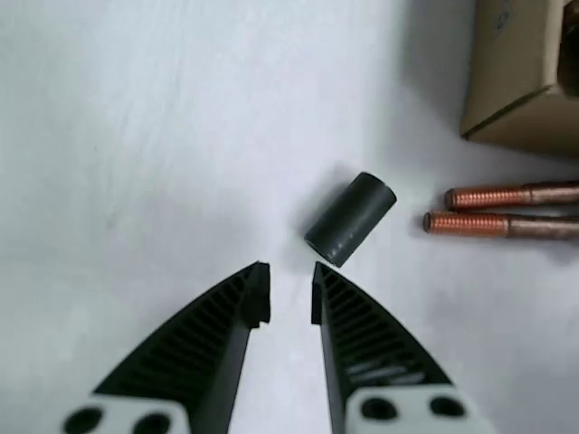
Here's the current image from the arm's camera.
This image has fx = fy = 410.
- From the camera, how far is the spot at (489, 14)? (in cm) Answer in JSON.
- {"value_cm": 16.2}
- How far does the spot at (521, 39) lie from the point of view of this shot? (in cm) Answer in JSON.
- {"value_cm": 13.3}
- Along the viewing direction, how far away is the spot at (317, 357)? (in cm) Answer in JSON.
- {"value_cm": 15.7}
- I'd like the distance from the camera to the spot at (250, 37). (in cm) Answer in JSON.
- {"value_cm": 17.4}
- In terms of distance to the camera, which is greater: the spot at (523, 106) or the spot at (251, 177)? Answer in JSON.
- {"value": "spot at (251, 177)"}
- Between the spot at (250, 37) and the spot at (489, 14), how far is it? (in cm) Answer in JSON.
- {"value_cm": 9.7}
